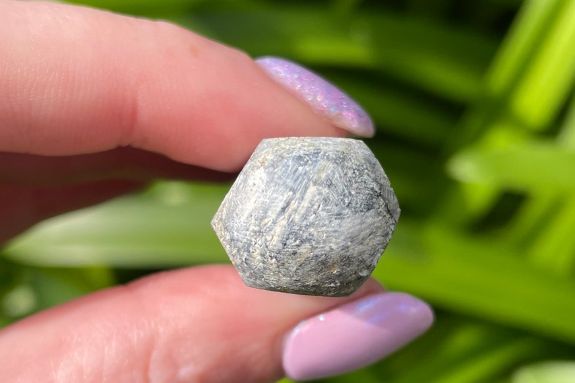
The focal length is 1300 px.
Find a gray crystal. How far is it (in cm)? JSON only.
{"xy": [308, 217], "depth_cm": 14.3}
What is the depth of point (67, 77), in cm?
17.4
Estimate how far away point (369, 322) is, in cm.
16.8
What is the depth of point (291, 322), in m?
0.167
